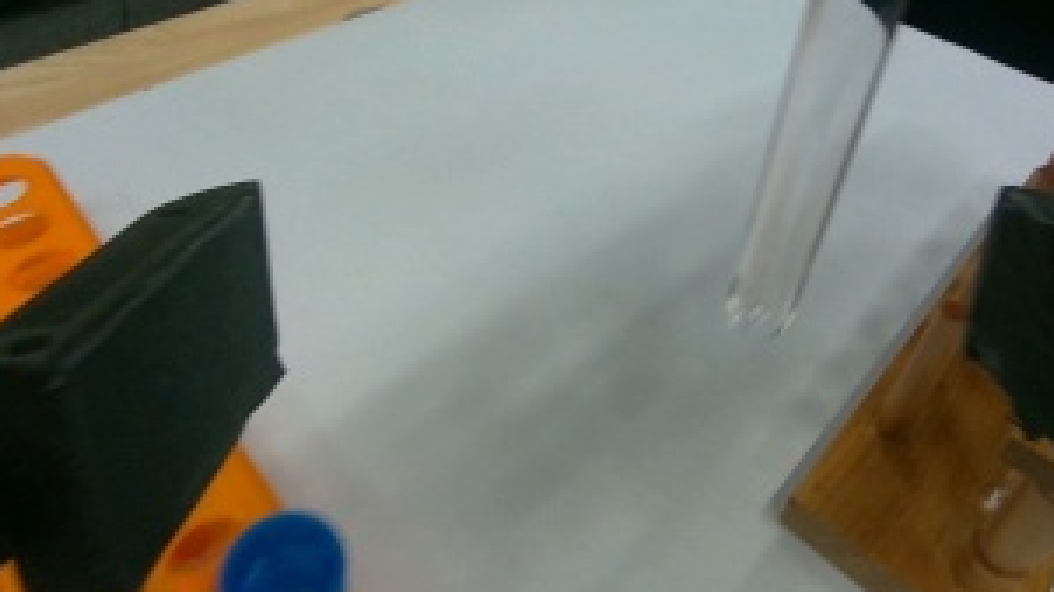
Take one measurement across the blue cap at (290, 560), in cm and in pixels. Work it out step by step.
Actual size ≈ 1.6 cm
Edge pixels: (225, 560), (344, 560)
Apparent size = 344 − 225 = 119 px
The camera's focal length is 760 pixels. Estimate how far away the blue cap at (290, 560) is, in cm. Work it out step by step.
Depth = focal length × actual size / apparent size = 760 × 1.6 / 119 = 10.2 cm
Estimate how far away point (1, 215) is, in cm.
24.3
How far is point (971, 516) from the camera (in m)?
0.23
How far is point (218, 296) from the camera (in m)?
0.08
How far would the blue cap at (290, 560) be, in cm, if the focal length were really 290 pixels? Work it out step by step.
Depth = focal length × actual size / apparent size = 290 × 1.6 / 119 = 3.9 cm
